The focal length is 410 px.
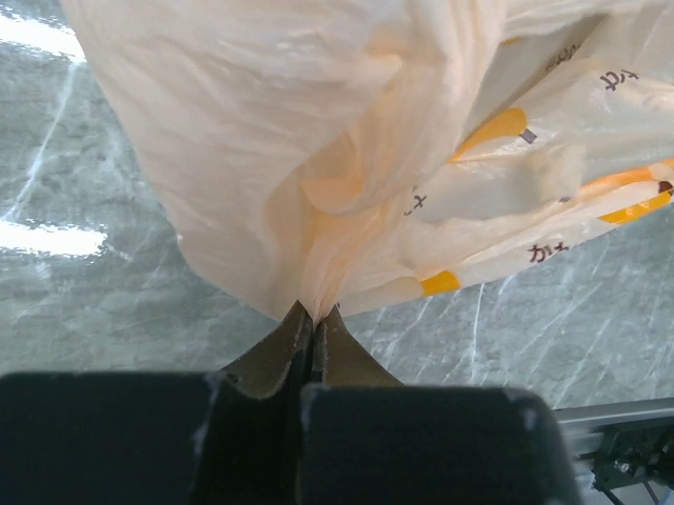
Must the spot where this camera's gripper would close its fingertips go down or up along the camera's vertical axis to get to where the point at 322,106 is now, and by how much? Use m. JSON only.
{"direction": "up", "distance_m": 0.074}

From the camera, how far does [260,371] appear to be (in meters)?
0.080

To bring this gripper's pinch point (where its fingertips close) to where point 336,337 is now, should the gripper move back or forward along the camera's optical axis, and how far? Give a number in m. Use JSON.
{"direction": "back", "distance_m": 0.047}

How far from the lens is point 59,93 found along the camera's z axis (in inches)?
6.88

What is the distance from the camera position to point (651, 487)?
0.428 metres

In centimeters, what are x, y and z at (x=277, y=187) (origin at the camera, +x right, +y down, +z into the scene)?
(-2.3, -2.7, 16.5)

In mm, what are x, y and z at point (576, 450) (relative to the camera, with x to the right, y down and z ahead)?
(228, 185, 386)

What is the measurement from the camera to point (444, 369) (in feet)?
0.976

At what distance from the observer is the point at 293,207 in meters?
0.166

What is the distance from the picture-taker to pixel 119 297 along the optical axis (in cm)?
20.5

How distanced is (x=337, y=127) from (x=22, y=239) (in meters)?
0.150

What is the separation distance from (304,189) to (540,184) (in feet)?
0.379

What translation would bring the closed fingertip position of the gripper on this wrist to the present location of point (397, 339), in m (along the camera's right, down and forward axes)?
(0.047, 0.038, 0.125)

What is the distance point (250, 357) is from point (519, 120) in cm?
19.7

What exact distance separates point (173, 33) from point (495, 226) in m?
0.151

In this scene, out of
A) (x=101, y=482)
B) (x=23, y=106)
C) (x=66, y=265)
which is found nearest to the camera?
(x=101, y=482)

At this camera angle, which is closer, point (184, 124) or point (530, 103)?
point (184, 124)

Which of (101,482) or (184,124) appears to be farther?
(184,124)

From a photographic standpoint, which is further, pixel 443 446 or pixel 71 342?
pixel 71 342

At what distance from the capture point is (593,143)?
0.205 metres

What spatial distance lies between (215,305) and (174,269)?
29 millimetres

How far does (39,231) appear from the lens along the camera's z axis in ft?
0.608

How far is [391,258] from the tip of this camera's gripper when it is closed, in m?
0.046

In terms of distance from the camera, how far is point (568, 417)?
1.203ft

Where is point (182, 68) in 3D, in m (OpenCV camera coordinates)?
(-0.054, -0.066, 0.145)

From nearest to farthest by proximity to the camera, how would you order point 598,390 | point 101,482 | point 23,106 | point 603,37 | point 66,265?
point 101,482, point 23,106, point 66,265, point 603,37, point 598,390
